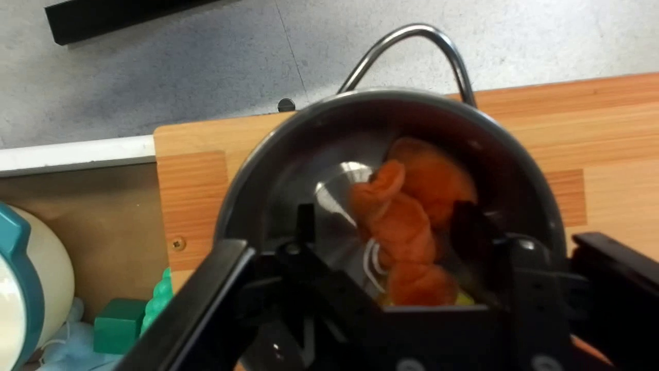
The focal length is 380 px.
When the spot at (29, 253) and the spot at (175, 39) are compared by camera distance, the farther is the spot at (175, 39).
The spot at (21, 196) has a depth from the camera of 287 millimeters.
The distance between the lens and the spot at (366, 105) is 143 millimeters.
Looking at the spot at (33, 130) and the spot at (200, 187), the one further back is the spot at (33, 130).
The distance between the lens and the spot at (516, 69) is 763 millimeters.
